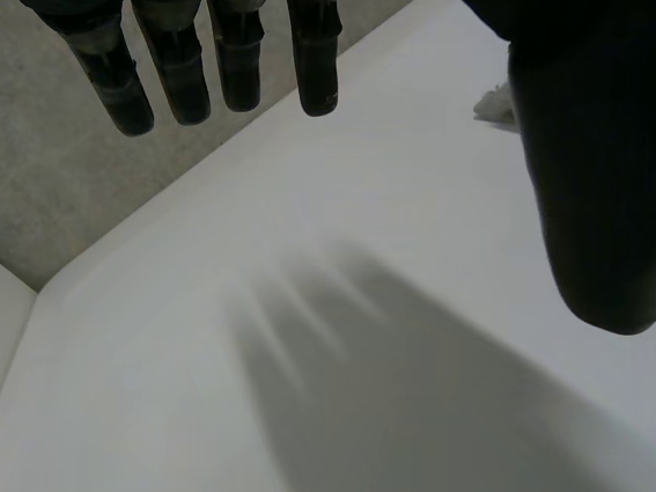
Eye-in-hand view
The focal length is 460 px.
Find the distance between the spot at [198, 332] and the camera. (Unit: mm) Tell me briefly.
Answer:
The depth of the spot at [198, 332] is 315 millimetres.
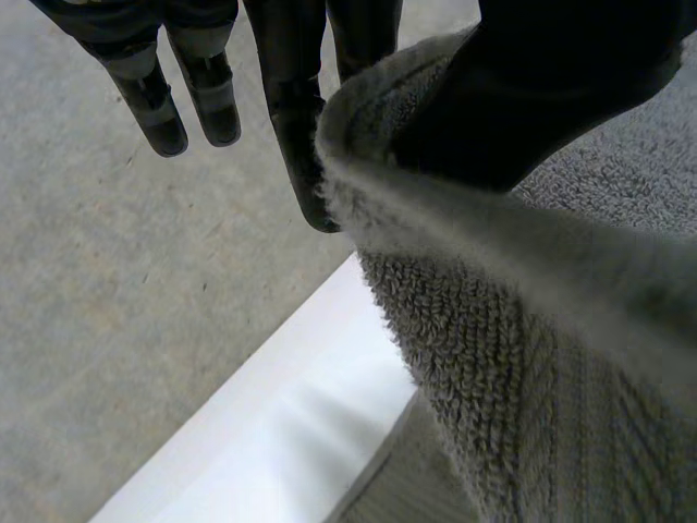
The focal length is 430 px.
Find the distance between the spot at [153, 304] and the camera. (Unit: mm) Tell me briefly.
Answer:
The depth of the spot at [153, 304] is 482 millimetres.
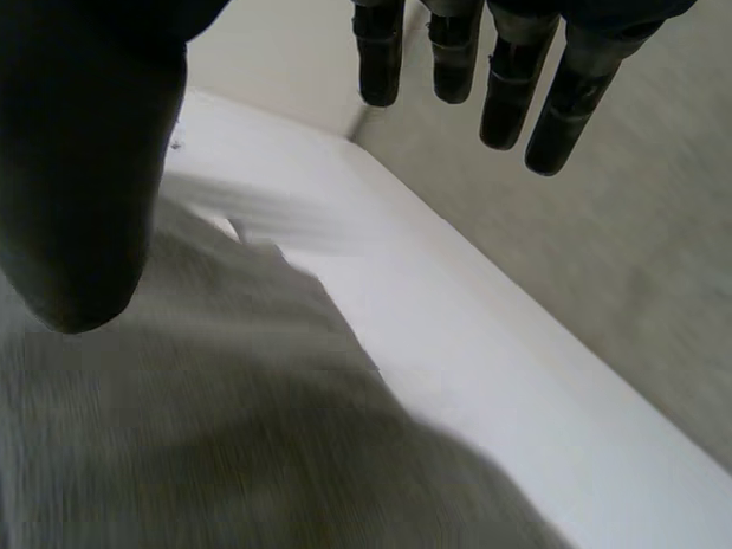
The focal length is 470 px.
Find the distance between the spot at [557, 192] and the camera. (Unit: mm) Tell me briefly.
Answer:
The depth of the spot at [557, 192] is 673 millimetres.
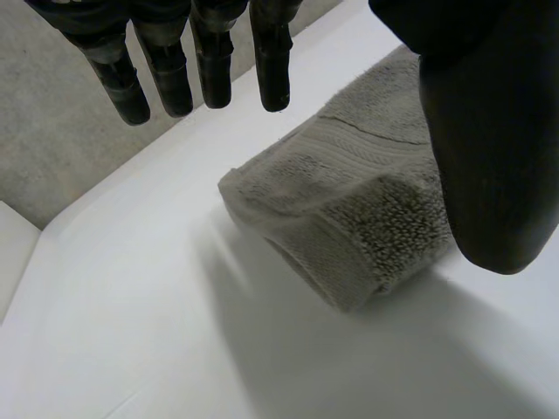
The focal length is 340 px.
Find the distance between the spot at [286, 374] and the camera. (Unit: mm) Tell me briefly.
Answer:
The depth of the spot at [286, 374] is 166 millimetres.
